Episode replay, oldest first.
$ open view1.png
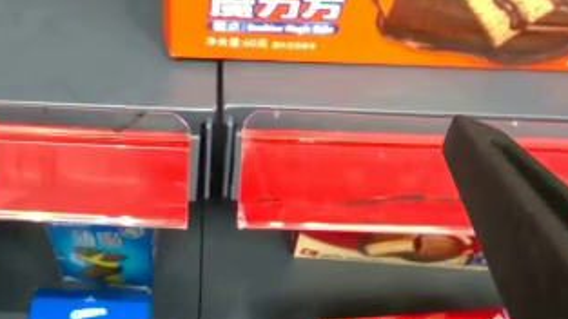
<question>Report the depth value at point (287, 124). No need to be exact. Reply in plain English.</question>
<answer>Somewhere near 223mm.</answer>
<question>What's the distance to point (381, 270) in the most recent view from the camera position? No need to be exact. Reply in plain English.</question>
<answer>I'd say 647mm.</answer>
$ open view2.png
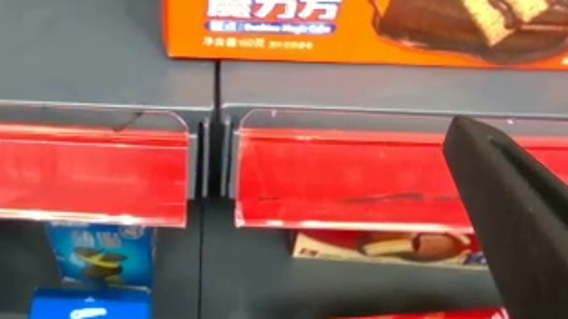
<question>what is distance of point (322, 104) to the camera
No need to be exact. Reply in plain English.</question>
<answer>The depth is 232mm.</answer>
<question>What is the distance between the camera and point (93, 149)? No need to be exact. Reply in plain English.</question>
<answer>Approximately 215mm.</answer>
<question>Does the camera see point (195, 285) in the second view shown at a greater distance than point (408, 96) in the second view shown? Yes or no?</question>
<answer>Yes</answer>
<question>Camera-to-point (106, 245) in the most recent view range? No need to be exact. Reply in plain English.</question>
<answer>Depth: 534mm.</answer>
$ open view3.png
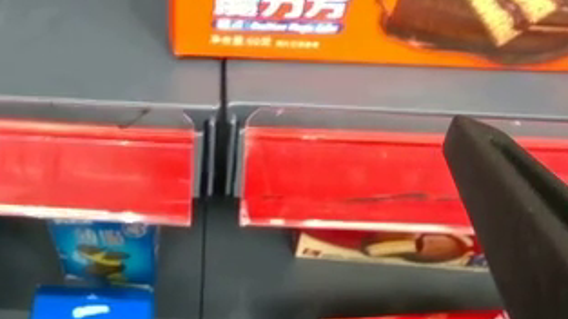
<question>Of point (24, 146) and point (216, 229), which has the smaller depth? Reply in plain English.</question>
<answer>Pretty sure it's point (24, 146).</answer>
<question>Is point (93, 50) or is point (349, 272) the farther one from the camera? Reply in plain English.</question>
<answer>The more distant is point (349, 272).</answer>
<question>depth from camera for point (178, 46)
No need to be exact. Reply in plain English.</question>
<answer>Estimated at 231mm.</answer>
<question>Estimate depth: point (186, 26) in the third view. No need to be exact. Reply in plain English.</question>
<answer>Point (186, 26) in the third view sits about 222mm away.</answer>
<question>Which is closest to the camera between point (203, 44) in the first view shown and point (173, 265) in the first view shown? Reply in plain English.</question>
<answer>Point (203, 44) in the first view shown sits closer.</answer>
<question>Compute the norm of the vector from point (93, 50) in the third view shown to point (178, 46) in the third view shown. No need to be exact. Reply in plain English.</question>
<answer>roughly 37mm</answer>
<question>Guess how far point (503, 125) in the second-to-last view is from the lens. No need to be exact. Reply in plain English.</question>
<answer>The camera is 237mm from point (503, 125) in the second-to-last view.</answer>
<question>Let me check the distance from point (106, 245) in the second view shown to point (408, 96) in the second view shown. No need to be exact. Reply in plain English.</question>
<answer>approx 378mm</answer>
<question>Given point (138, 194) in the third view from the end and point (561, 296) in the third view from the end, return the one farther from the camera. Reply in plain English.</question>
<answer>Point (138, 194) in the third view from the end is farther.</answer>
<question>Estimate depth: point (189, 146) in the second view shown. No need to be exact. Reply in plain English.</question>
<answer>Estimated at 221mm.</answer>
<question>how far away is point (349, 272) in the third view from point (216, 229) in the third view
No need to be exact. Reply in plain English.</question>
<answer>roughly 146mm</answer>
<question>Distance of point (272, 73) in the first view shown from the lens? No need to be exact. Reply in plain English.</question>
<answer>Roughly 236mm from the viewpoint.</answer>
